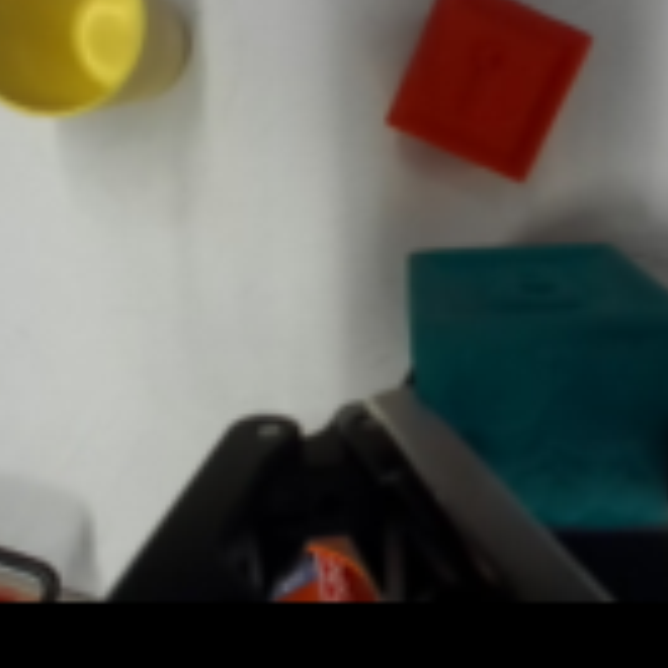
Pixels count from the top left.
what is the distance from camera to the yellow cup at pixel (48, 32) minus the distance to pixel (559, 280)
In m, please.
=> 0.168m
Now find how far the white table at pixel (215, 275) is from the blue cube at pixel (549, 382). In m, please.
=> 0.257m
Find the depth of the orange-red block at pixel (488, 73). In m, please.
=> 0.200m
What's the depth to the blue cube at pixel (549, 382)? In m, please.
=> 0.112m
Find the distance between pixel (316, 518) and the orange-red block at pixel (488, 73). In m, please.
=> 0.161m
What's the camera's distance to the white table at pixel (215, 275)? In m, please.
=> 0.343m
